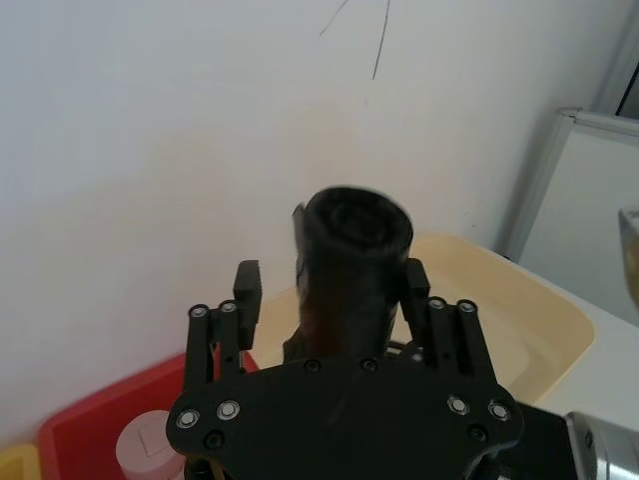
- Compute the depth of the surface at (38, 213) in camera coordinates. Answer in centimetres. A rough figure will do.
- around 26 cm
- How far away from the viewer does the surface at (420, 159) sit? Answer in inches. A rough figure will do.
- around 21 in
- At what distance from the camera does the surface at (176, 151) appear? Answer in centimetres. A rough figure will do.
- around 31 cm
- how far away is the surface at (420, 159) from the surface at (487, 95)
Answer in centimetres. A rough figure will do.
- around 15 cm
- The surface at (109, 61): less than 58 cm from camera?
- yep
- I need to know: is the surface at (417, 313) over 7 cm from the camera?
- yep
